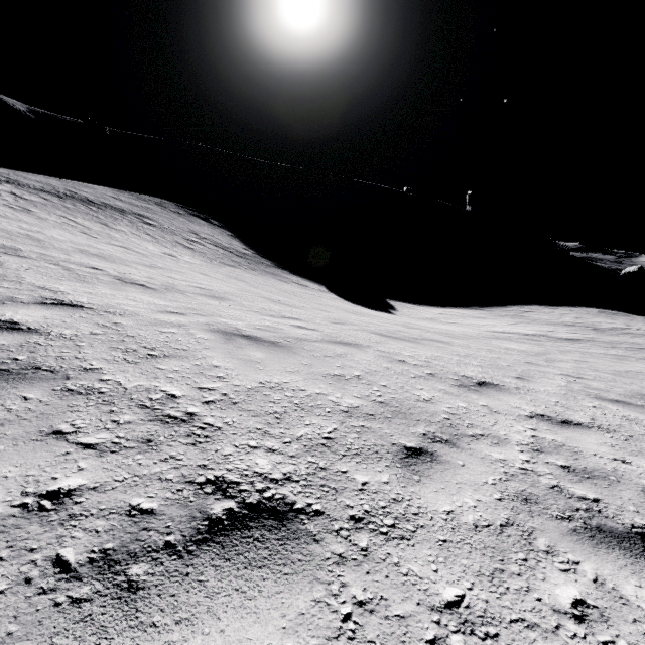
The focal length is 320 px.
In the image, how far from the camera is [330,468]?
203cm

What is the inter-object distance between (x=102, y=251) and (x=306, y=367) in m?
10.3

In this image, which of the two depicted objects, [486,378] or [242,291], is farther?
[242,291]

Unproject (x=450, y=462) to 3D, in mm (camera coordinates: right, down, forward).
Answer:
(955, 1037, 2396)

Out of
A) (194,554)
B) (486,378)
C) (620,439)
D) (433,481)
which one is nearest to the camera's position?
(194,554)

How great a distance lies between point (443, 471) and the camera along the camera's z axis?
226 cm

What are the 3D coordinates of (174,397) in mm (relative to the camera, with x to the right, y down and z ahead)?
(-1133, 576, 2475)

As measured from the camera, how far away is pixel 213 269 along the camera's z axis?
643 inches

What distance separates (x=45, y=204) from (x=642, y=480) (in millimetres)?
24902

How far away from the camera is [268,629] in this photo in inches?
43.4

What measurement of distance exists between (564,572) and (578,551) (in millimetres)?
246

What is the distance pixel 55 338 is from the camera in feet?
10.1

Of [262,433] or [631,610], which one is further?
[262,433]

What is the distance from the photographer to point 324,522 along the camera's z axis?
160 cm

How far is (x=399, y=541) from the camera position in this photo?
157 cm

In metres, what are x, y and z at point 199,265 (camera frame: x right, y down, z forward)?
(-6.15, -2.84, 16.08)

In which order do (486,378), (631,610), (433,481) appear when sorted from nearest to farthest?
(631,610) < (433,481) < (486,378)

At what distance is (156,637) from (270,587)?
1.30ft

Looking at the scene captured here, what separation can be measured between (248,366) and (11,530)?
7.33 ft

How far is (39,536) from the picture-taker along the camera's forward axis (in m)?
1.25

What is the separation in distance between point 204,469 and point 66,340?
7.59 feet

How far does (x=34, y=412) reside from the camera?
1957 mm

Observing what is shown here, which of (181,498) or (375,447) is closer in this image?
(181,498)
